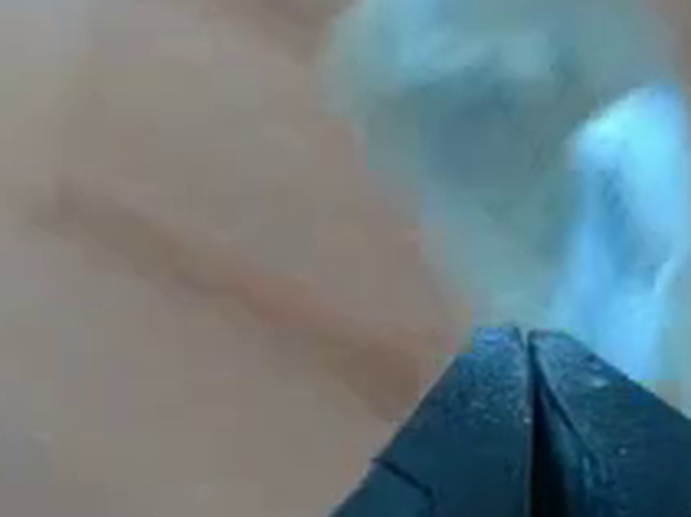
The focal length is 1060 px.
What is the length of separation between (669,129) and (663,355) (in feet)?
0.093

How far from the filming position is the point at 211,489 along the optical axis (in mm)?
177

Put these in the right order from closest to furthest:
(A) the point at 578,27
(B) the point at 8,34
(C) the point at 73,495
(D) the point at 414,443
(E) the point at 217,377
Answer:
1. (D) the point at 414,443
2. (A) the point at 578,27
3. (B) the point at 8,34
4. (E) the point at 217,377
5. (C) the point at 73,495

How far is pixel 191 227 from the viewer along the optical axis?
149 mm

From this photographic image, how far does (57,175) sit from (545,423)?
0.091m

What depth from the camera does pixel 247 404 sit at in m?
0.164

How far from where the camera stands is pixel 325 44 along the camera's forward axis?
12.6 centimetres

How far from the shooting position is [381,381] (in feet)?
0.497

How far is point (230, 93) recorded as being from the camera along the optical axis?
135 millimetres

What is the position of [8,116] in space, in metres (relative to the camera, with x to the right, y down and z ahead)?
(-0.046, -0.020, 0.150)

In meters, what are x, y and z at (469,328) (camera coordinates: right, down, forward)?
(0.017, 0.009, 0.141)

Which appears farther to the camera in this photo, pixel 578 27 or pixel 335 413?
pixel 335 413

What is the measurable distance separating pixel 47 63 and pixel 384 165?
4.8 centimetres

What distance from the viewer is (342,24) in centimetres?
12.4

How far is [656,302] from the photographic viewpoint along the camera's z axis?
0.124 meters

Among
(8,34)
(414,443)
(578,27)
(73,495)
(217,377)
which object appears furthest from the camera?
(73,495)

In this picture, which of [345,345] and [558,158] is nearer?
[558,158]

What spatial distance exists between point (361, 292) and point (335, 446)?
30 mm

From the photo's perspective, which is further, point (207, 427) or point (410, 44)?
point (207, 427)

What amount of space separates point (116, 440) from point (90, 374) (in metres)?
0.013

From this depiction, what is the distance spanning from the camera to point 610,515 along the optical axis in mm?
73

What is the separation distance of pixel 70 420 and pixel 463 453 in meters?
0.117

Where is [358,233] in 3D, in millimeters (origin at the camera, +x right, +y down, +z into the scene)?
(2, -3, 139)
